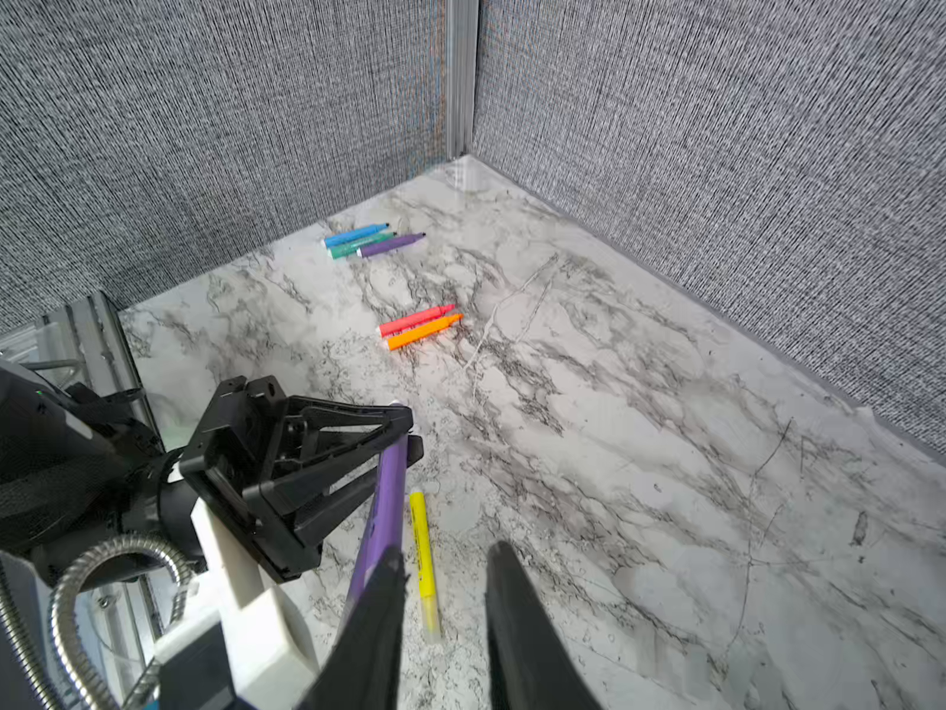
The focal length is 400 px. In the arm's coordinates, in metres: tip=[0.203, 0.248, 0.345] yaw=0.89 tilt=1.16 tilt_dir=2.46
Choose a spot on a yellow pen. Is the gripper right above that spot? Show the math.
Yellow pen: pixel (423, 554)
Where the gripper would land: (449, 665)
Offset right in the picture ≈ -0.027 m
Offset up in the picture ≈ 0.081 m
Picture right, in the arm's axes = (cos(yaw), sin(yaw)) = (cos(0.89), sin(0.89)) = (0.629, 0.777)
Picture up, in the arm's axes = (-sin(yaw), cos(yaw)) = (-0.777, 0.629)
Move = offset right × picture right + offset up × picture up = -0.027 × (0.629, 0.777) + 0.081 × (-0.777, 0.629) = (-0.080, 0.030) m
Target = tip + move = (0.203, 0.248) + (-0.080, 0.030) = (0.123, 0.278) m
Length of the move = √((-0.080)² + 0.030²) = 0.085 m
Lined up (within 0.02 m)? 0.085 ≥ 0.02, so no
